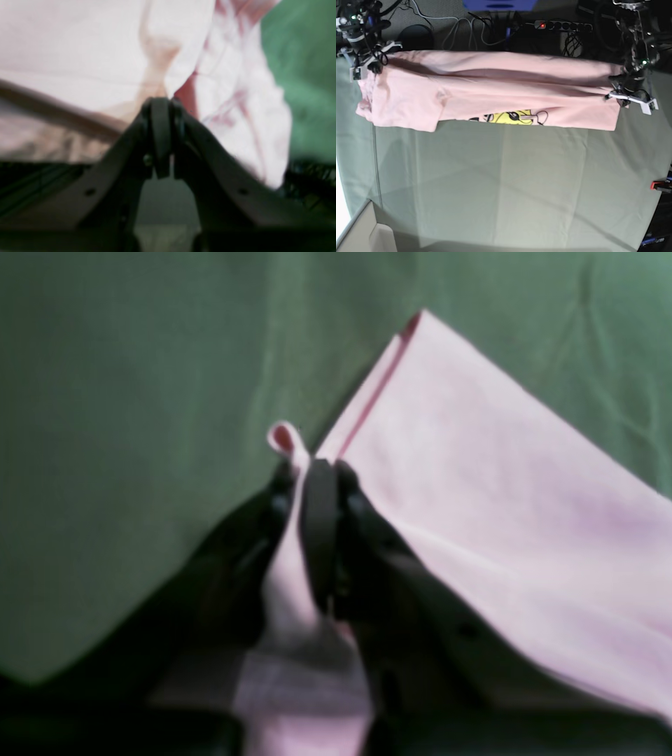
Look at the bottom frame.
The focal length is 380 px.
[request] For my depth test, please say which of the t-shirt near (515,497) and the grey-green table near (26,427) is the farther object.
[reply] t-shirt
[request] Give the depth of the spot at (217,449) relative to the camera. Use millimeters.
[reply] 142
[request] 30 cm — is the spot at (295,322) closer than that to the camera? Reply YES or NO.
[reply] YES
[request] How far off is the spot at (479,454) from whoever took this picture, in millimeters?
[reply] 154
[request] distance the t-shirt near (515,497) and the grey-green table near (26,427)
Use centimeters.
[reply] 18.5
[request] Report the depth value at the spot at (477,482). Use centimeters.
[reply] 15.3
